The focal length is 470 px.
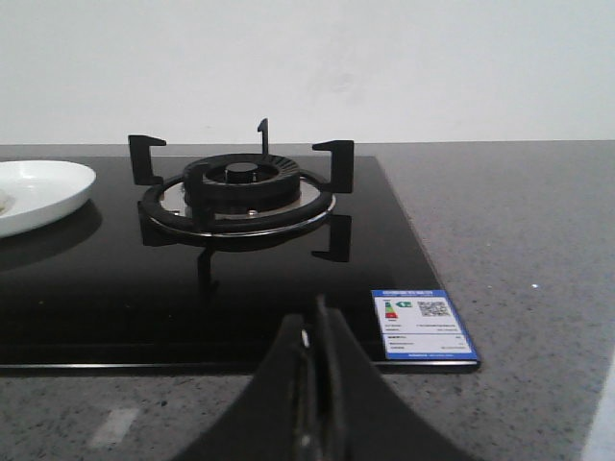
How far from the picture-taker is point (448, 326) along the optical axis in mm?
264

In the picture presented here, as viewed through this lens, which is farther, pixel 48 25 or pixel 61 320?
pixel 48 25

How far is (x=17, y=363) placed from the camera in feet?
0.799

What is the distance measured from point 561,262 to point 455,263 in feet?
0.256

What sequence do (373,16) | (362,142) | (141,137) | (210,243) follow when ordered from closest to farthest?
(210,243)
(141,137)
(373,16)
(362,142)

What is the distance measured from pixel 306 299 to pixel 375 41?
1.596 feet

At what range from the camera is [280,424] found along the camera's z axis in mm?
70

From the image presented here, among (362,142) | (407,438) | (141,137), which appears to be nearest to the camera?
(407,438)

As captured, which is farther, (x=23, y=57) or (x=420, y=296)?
(x=23, y=57)

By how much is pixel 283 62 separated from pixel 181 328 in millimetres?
499

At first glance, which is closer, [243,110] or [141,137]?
[141,137]

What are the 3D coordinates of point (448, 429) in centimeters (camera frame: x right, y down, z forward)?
(6.2, 9.1, 20.6)

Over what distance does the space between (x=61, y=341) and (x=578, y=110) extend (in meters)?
0.737

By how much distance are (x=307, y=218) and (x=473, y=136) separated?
42.7 centimetres

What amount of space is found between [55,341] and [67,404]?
0.050 m

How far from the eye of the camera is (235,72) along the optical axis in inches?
26.77

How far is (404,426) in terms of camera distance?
67 mm

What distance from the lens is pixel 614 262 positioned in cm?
35.0

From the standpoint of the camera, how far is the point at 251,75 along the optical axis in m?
0.682

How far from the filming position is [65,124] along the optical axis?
709 mm

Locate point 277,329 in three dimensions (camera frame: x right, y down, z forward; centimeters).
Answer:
(-1.5, 6.2, 26.5)

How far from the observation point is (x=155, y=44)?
2.177ft

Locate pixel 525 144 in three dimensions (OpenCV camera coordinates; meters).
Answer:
(0.319, -0.108, 0.691)
